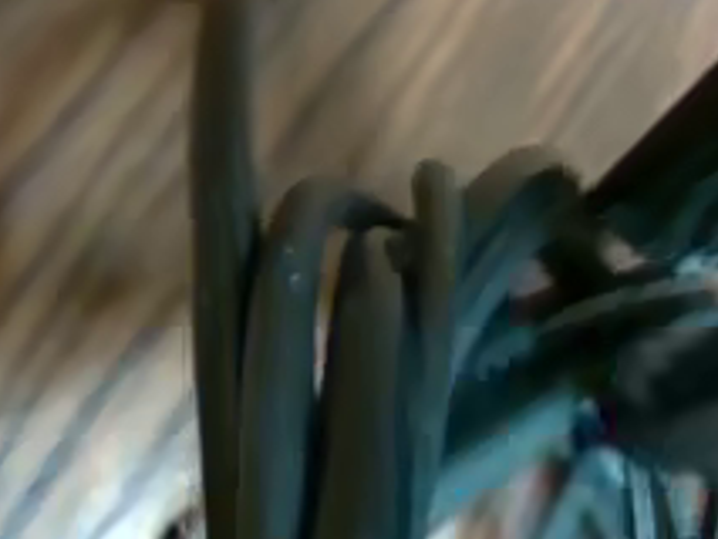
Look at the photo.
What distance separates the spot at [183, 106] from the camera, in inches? 5
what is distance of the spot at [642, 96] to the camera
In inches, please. 7
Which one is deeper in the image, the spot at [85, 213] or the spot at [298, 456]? spot at [85, 213]
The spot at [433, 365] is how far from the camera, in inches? 3
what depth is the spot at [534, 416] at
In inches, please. 5
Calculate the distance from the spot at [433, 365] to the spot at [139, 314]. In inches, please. 2
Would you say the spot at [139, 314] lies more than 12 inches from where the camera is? Nope.
